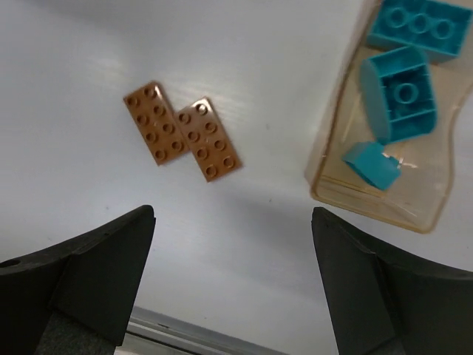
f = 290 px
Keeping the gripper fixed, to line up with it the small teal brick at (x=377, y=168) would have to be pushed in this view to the left.
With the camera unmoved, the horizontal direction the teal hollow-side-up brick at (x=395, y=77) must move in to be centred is left.
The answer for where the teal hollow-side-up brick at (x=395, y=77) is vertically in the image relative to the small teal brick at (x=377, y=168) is up.
